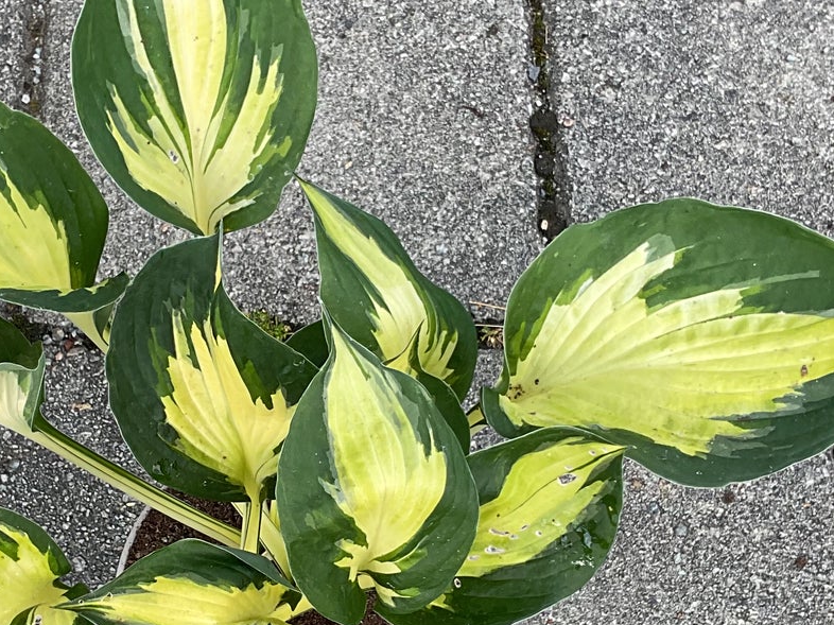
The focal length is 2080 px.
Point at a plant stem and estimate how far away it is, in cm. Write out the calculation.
Pixel: (133, 484)
Endpoints: (34, 431), (237, 543)
Size in pixels = √((237 − 34)² + (543 − 431)²) = 232 px
Actual size ≈ 7.2 cm
Distance = focal length × actual size / size in pixels = 2080 × 7.2 / 232 = 64.6 cm
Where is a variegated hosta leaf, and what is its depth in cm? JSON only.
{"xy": [705, 341], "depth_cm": 55.6}
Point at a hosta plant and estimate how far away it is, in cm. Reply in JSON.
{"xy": [245, 402], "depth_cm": 60.4}
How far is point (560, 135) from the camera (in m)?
0.84
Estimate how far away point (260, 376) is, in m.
0.60
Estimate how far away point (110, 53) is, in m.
0.59
